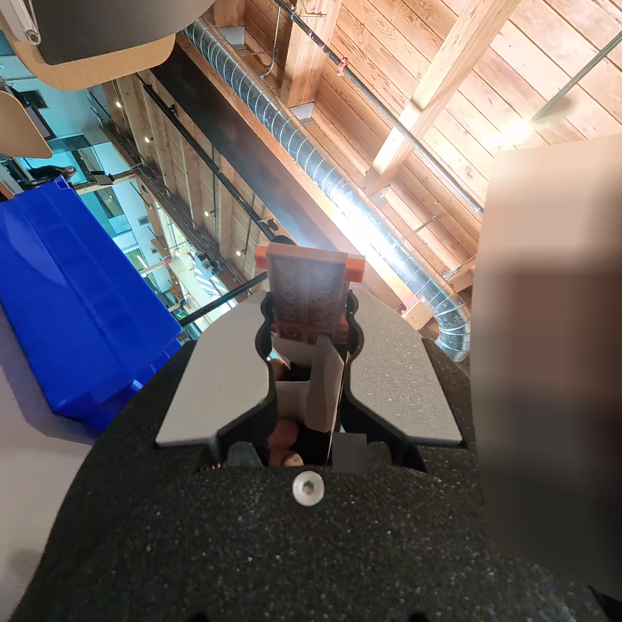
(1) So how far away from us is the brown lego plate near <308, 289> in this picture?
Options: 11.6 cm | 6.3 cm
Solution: 11.6 cm
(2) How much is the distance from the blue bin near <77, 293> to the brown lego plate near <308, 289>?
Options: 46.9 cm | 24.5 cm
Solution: 24.5 cm
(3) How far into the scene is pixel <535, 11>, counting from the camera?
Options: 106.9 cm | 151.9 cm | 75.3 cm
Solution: 151.9 cm
